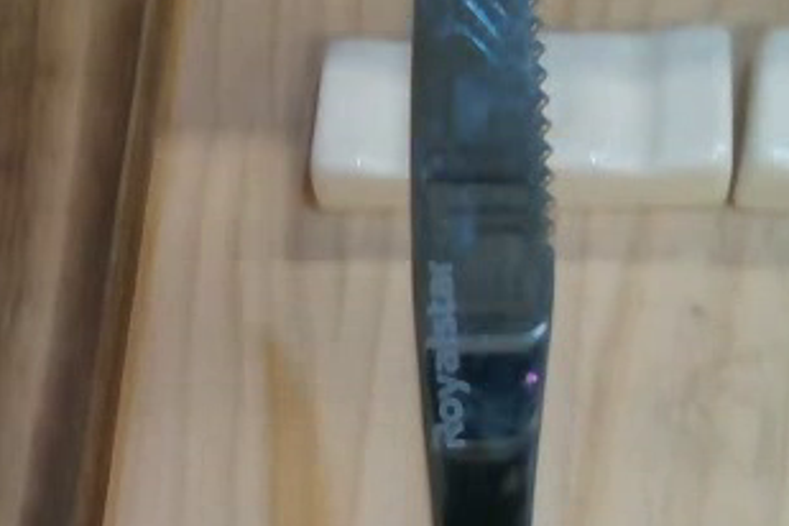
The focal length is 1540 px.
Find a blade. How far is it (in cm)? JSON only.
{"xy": [483, 254], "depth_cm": 15.2}
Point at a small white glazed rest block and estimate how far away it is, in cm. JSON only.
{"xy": [642, 105], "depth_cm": 39.8}
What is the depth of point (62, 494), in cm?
30.5
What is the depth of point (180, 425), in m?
0.418
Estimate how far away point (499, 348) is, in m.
0.155
